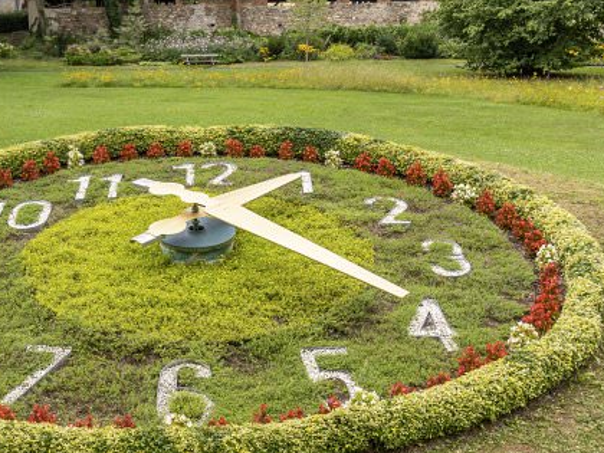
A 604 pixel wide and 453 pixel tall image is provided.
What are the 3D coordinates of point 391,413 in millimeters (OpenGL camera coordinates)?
(607, -1319, -5634)

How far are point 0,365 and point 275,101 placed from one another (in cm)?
1677

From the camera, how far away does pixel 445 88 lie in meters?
24.9

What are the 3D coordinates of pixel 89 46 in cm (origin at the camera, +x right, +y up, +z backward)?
(-1152, 983, -3965)

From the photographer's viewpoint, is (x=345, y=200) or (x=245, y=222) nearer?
(x=245, y=222)

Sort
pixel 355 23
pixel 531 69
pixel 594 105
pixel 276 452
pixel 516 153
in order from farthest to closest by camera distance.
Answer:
pixel 355 23
pixel 531 69
pixel 594 105
pixel 516 153
pixel 276 452

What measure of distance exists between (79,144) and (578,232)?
6.84 metres

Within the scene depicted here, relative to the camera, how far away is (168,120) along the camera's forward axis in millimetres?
18355

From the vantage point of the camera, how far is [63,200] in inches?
385

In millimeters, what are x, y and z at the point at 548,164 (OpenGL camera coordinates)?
(4000, 1051, -13469)

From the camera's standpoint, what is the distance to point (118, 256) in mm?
8223

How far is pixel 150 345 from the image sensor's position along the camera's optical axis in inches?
269

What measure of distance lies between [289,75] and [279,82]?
78 cm

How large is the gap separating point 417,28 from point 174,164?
3115 cm

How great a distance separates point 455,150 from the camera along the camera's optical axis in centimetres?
1448

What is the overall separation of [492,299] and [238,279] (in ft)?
8.09

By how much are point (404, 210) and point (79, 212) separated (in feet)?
13.4

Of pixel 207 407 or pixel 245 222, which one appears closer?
pixel 207 407

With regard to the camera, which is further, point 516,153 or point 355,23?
point 355,23

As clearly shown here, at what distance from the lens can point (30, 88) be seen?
2770 centimetres

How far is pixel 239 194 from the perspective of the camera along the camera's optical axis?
8.26 metres

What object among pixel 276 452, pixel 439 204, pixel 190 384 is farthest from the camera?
pixel 439 204

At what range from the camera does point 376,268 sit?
324 inches
